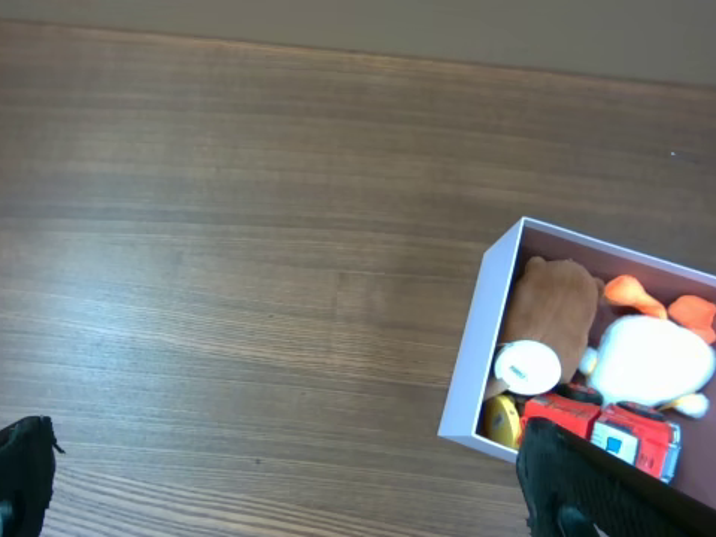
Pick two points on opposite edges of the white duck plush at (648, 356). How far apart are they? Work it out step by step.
True size: about 7.3 cm
Endpoints: (642, 404), (654, 318)
Apparent size = sqrt((654 - 642)^2 + (404 - 318)^2) = 87 px
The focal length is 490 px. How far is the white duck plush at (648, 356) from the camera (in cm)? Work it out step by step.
Distance = focal length * true size / apparent size = 490 * 7.3 / 87 = 41.1 cm
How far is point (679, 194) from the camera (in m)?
0.518
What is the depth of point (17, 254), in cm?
50.9
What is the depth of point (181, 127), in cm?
55.8
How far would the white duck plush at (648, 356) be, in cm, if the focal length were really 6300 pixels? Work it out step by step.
Distance = focal length * true size / apparent size = 6300 * 7.3 / 87 = 528.6 cm
